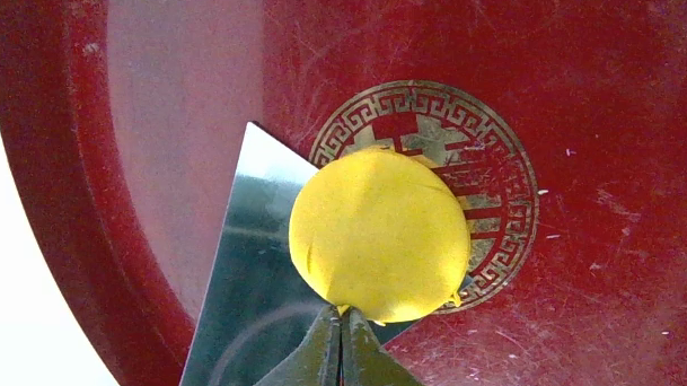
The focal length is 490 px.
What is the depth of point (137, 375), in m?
0.211
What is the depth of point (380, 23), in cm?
12.6
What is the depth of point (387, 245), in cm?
12.9
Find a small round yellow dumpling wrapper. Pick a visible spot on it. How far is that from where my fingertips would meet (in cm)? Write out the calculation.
Where the fingertips would meet: at (341, 316), depth ≈ 14.9 cm
Small round yellow dumpling wrapper: at (377, 219), depth ≈ 12.9 cm
Ahead = object depth - fingertip depth = 12.9 - 14.9 = -2.0 cm
Right of the fingertips ≈ 0.9 cm
Down from the fingertips ≈ -2.8 cm
Distance = √(ahead² + right² + down²) = √((-2.0)² + 0.9² + (-2.8)²) = 3.6 cm
